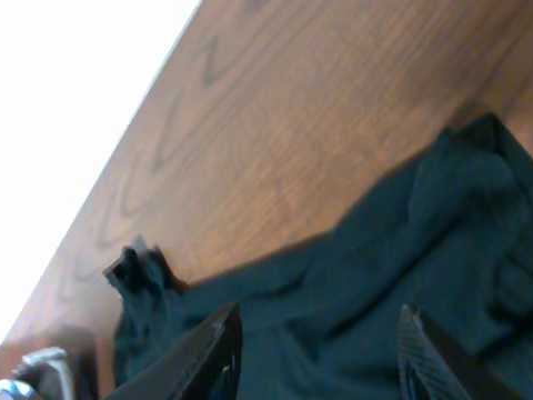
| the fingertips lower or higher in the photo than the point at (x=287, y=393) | higher |
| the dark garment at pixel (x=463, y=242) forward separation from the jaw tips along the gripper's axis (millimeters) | 107 |
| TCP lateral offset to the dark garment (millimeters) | right 82 |
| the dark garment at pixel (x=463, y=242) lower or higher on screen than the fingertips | higher |
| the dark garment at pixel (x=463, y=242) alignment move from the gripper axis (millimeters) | right 82; down 38 |
